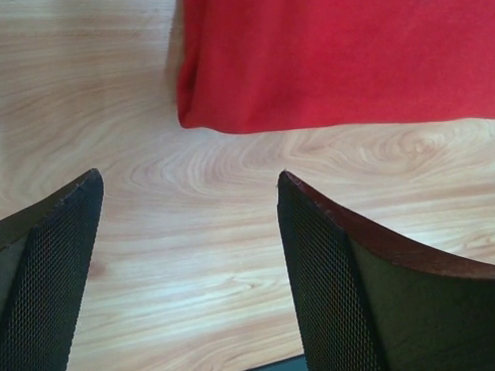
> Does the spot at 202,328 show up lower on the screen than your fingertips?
Yes.
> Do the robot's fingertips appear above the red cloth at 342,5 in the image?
No.
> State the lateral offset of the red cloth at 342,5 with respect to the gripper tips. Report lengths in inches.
Close to 2.5 inches right.
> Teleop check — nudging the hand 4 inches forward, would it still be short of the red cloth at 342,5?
No.
